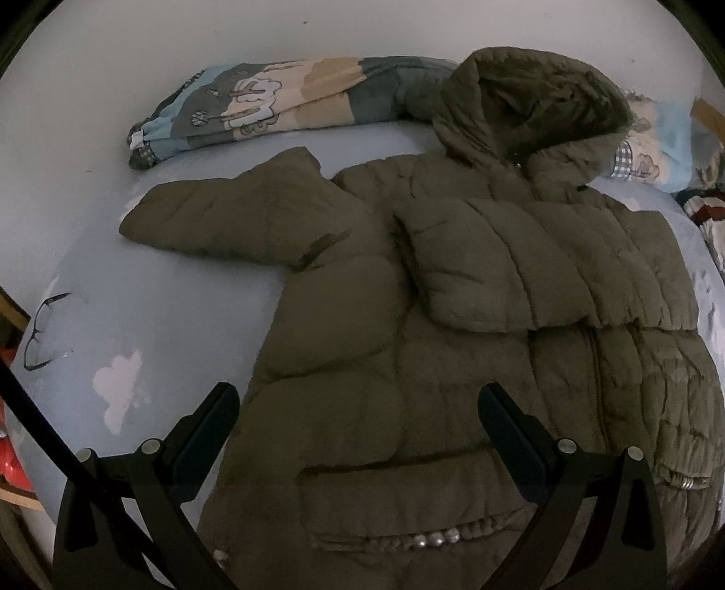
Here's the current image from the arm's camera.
- Looking at this photo, what's the depth of the spot at (x=290, y=414)? Reply in plain English.
- It's roughly 0.16 m from the lens.
- From where this photo was taken, how far away is the spot at (x=562, y=273)? Reply in plain English.
- About 0.17 m.
- In this picture, how far from the camera is the spot at (x=271, y=115)? Reply in plain English.
- The camera is 0.47 m from the spot at (x=271, y=115).
- What's the z-distance of the spot at (x=450, y=508) from the camera? Reply in plain English.
- It's about 0.12 m away.
- Measured from the camera, is the spot at (x=403, y=409) farther than the spot at (x=290, y=312)? Return a boolean.
- false
- Please report the distance between the lens and the spot at (x=332, y=441). Reply in plain English.
- 0.15 m or so.
- Report the point-to-point distance between the spot at (x=290, y=414) and the spot at (x=332, y=441). Reply in plain English.
- They're about 0.03 m apart.
